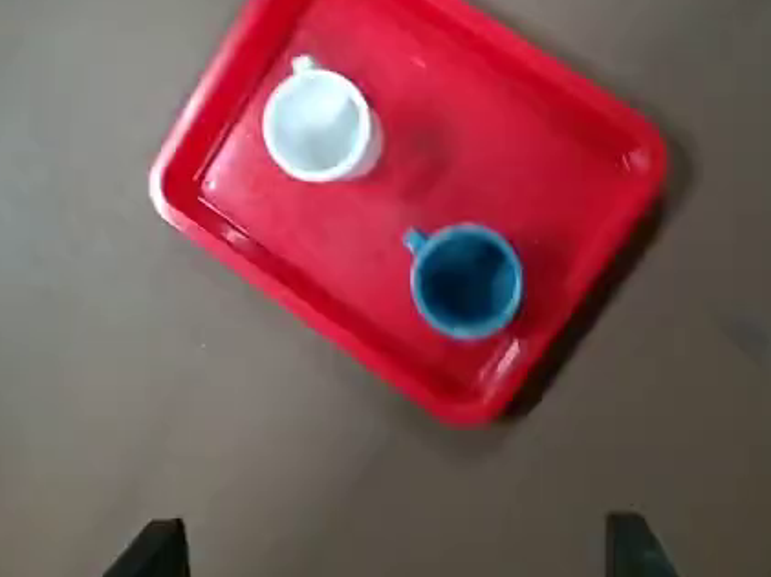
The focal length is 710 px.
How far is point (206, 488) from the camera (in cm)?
59.8
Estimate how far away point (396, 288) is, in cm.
56.2
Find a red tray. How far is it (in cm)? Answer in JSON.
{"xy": [577, 132], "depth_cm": 53.4}
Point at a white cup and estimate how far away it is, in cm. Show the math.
Position in the image: (317, 130)
Edges: (267, 100), (378, 158)
Span in pixels = √((378 − 267)² + (158 − 100)²) = 125 px
Real span ≈ 9.0 cm
Depth = focal length × real span ÷ span in pixels = 710 × 9.0 ÷ 125 = 51.1 cm
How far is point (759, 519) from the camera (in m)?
0.531
